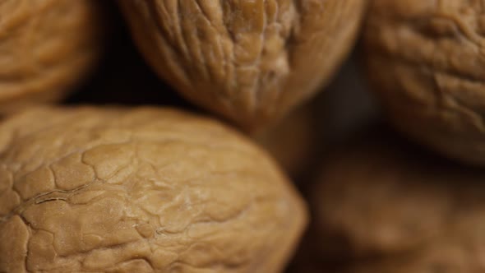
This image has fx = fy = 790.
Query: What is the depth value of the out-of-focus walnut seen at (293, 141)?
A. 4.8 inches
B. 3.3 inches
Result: A. 4.8 inches
